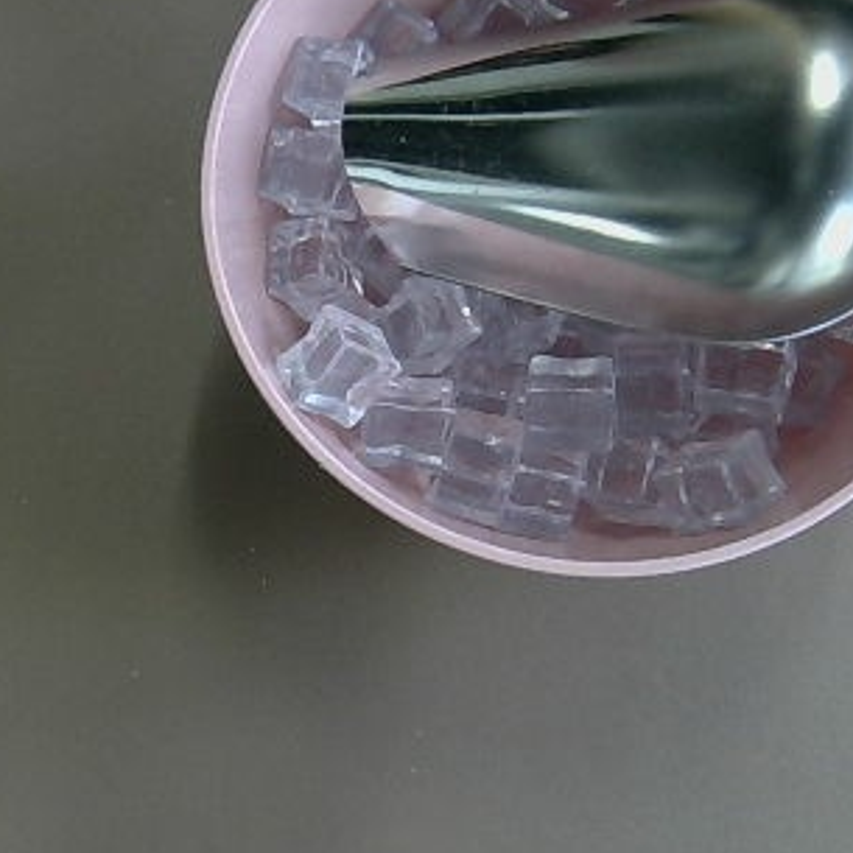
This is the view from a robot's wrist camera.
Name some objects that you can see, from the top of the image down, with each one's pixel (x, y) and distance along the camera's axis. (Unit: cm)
- clear ice cube: [317, 74]; 35.6 cm
- clear ice cube: [303, 166]; 36.0 cm
- clear ice cube: [311, 267]; 36.5 cm
- clear ice cube: [429, 323]; 36.2 cm
- clear ice cube: [342, 362]; 35.4 cm
- clear ice cube: [653, 373]; 36.1 cm
- clear ice cube: [745, 384]; 35.8 cm
- clear ice cube: [566, 404]; 36.1 cm
- clear ice cube: [409, 420]; 36.3 cm
- clear ice cube: [482, 454]; 36.2 cm
- clear ice cube: [722, 482]; 33.9 cm
- clear ice cube: [625, 485]; 35.2 cm
- clear ice cube: [543, 496]; 35.8 cm

